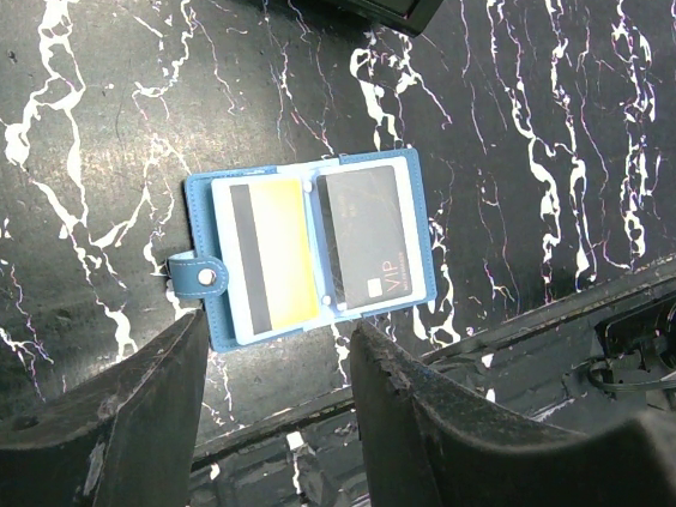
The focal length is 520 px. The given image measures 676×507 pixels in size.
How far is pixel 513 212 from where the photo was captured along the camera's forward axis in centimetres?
42.0

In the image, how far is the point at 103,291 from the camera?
0.874 feet

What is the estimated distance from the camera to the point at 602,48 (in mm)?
476

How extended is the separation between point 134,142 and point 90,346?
11.4 cm

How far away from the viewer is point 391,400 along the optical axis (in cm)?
9.3

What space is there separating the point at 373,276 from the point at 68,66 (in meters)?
0.213

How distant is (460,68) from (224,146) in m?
0.196

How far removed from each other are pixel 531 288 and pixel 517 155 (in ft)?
0.347

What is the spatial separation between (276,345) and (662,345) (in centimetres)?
37.1

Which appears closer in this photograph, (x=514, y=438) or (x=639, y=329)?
(x=514, y=438)

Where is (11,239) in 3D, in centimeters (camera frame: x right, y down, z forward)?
(-16.4, -0.7, 24.4)

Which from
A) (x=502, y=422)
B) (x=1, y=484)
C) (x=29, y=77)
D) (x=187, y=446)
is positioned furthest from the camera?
(x=29, y=77)

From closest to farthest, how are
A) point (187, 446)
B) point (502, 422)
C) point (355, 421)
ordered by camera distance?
point (502, 422)
point (187, 446)
point (355, 421)

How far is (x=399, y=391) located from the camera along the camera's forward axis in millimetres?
91

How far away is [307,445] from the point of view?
33.0cm

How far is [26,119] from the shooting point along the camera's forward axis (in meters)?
0.249

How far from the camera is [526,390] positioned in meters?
0.429

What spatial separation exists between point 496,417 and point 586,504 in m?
0.039

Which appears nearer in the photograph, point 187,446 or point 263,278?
point 187,446

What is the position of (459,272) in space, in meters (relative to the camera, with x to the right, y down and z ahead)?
(0.088, 0.014, 0.392)

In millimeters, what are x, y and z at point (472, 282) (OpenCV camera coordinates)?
(99, 22, 398)

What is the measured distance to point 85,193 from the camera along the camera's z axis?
26.3cm
